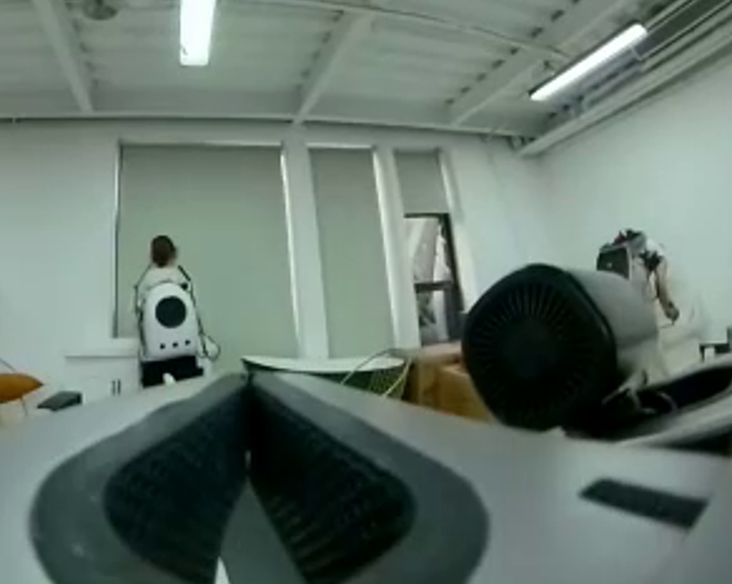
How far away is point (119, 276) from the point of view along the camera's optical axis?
2563 mm

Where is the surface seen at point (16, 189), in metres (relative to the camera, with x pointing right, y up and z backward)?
(-2.722, 0.685, -2.068)

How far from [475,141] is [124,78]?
366.0cm

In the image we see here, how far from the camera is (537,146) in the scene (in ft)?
14.115

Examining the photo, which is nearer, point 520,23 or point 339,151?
point 520,23

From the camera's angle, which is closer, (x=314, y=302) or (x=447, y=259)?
(x=314, y=302)

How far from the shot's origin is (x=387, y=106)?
11.072ft

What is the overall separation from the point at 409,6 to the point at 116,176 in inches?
101.99

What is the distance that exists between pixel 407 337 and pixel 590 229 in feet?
8.139

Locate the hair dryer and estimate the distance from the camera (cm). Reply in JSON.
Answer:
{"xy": [557, 349], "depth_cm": 16.0}

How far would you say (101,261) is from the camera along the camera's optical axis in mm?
2432

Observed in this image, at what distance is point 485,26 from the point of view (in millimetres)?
2427

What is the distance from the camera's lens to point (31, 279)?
2.153 metres

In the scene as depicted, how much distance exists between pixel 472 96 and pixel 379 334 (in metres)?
2.373

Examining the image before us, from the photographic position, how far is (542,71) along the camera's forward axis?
3137 mm

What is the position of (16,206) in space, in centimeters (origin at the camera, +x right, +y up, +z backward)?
(-269.0, 53.4, -207.6)

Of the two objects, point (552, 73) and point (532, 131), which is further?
point (532, 131)

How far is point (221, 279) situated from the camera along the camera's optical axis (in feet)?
9.707
